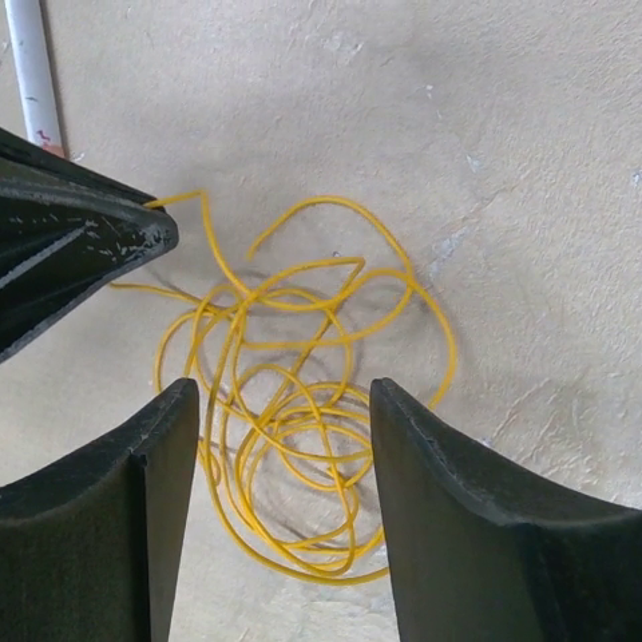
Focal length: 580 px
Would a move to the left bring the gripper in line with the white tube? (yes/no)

yes

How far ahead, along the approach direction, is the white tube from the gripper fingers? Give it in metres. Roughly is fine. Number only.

0.14

